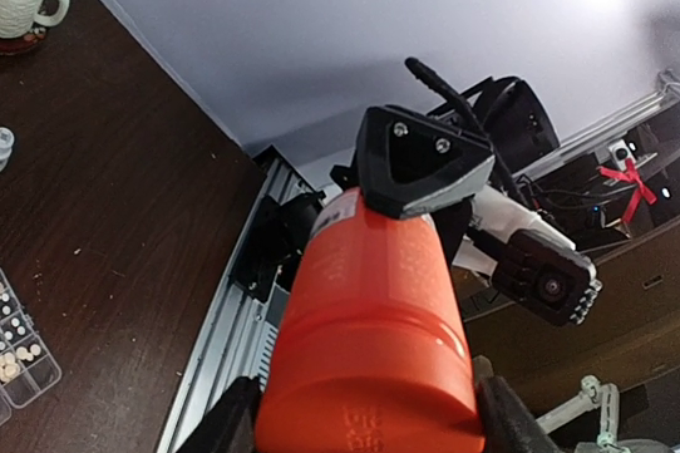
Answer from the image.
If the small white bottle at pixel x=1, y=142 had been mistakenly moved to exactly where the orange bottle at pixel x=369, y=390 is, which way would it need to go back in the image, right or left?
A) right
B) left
B) left
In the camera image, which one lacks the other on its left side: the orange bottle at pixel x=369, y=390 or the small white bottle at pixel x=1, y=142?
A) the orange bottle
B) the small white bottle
B) the small white bottle
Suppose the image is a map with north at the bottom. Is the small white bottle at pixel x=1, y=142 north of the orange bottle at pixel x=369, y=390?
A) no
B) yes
A) no
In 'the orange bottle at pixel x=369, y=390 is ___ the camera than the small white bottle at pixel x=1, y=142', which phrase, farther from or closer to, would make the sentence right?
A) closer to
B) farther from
A) closer to
